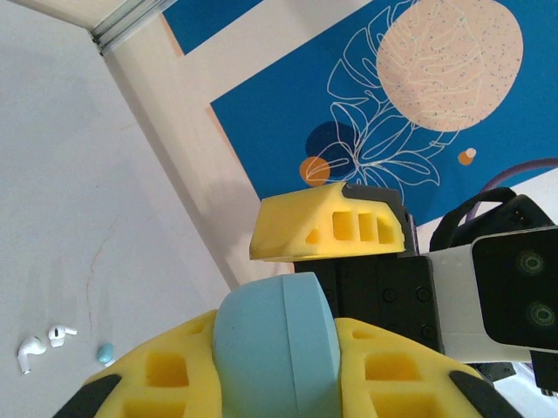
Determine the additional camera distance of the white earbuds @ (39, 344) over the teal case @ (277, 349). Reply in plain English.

The depth offset of the white earbuds @ (39, 344) relative to the teal case @ (277, 349) is 0.279 m.

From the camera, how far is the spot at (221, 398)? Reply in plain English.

The z-distance from the camera to the spot at (221, 398) is 0.068 m.

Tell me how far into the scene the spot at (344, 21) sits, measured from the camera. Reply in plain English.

Looking through the camera, the spot at (344, 21) is about 0.632 m away.

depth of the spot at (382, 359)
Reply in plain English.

The spot at (382, 359) lies at roughly 0.072 m from the camera.

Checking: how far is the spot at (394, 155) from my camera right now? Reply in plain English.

The estimated depth of the spot at (394, 155) from the camera is 0.659 m.

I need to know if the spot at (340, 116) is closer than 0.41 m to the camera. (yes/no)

no

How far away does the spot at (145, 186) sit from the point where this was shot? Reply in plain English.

Relative to the camera, the spot at (145, 186) sits at a depth of 0.615 m.

